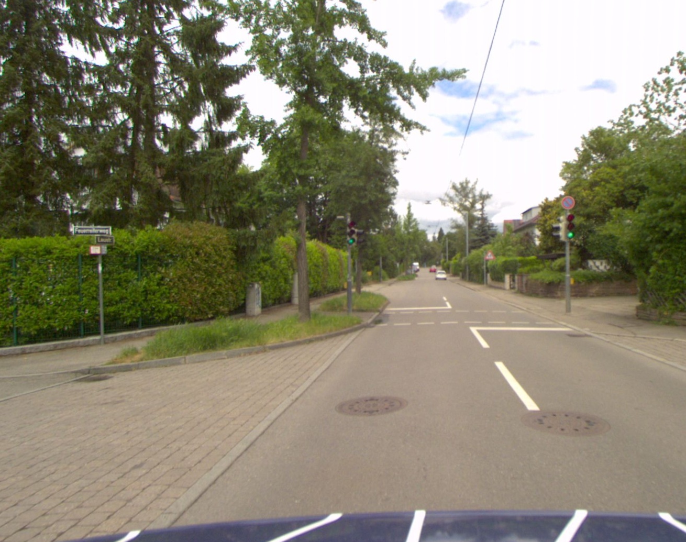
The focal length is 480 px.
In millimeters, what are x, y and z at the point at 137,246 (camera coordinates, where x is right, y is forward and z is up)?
(-4903, 12925, 587)

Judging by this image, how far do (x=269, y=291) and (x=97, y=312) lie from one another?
274 inches

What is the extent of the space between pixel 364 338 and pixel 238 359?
3.45 m

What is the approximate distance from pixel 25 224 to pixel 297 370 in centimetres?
931

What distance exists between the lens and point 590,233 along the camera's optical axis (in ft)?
73.3

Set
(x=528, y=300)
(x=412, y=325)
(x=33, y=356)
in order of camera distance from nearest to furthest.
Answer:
1. (x=33, y=356)
2. (x=412, y=325)
3. (x=528, y=300)

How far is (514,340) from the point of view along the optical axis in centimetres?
1060

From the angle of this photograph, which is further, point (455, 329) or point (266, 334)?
point (455, 329)

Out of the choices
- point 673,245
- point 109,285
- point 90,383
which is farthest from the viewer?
point 109,285

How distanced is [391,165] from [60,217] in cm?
1265

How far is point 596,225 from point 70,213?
835 inches

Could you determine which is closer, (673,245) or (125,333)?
(673,245)

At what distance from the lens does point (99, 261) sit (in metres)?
12.3

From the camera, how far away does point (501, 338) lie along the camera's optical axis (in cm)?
1102

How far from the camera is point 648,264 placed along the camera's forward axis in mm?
11003

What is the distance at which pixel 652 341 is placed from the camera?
9.27 m

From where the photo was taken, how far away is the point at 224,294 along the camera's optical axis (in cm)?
1498

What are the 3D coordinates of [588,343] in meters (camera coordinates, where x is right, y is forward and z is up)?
(5.54, 9.86, -1.63)

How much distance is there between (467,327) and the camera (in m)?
13.1

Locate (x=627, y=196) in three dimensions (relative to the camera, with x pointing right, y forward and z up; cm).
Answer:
(1369, 2084, 357)

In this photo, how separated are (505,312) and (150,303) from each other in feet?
39.7

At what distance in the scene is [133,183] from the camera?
50.0ft

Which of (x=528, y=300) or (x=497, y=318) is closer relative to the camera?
(x=497, y=318)
